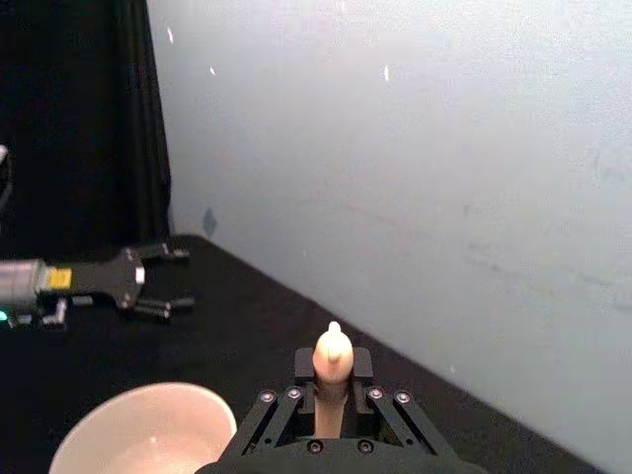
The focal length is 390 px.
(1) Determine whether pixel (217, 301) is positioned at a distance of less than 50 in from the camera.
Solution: yes
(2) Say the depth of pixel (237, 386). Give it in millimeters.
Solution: 461 mm
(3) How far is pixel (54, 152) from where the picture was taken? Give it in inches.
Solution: 35.0 in
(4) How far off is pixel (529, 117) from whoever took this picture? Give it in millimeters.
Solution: 360 mm
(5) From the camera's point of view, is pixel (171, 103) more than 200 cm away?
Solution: no
